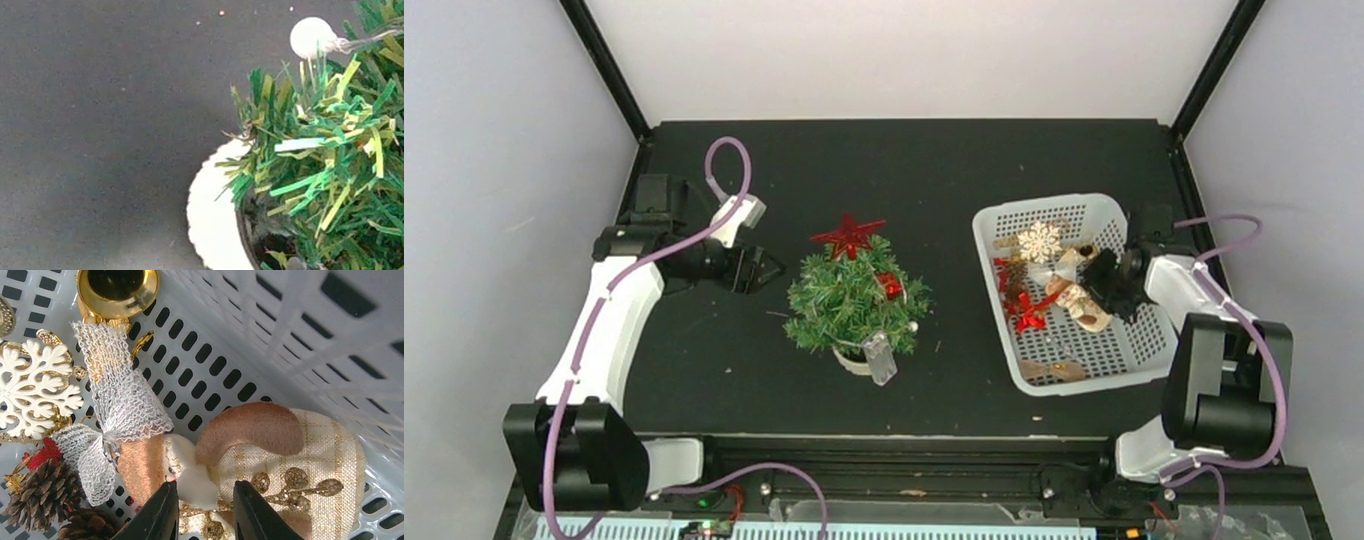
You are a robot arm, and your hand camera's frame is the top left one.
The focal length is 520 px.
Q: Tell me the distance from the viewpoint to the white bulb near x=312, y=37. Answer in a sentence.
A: The white bulb near x=312, y=37 lies at roughly 0.195 meters from the camera.
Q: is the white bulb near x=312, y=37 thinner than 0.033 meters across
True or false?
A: True.
